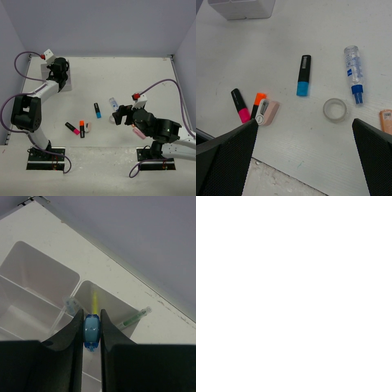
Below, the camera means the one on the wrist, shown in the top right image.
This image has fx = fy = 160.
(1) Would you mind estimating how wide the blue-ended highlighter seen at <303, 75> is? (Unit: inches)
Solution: 1.0 inches
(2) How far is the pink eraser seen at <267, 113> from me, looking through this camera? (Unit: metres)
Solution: 0.383 metres
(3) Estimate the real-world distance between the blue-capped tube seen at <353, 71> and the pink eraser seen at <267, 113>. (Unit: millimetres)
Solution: 217 millimetres
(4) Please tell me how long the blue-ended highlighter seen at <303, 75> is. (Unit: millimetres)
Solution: 104 millimetres
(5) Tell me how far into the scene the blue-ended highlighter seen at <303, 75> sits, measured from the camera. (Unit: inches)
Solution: 15.2 inches
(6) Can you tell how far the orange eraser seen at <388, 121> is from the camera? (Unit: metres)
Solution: 0.305 metres
